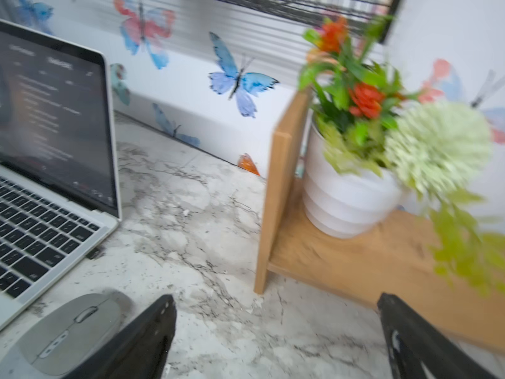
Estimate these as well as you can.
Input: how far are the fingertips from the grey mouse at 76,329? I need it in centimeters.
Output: 25.7
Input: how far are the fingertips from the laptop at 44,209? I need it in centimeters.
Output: 38.6
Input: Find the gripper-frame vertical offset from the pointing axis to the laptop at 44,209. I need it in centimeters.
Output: 7.3 down
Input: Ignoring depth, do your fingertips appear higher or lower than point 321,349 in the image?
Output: higher
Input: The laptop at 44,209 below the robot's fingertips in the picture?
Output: no
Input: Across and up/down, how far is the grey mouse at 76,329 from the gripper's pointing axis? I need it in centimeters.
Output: 20.7 to the left, 13.5 down
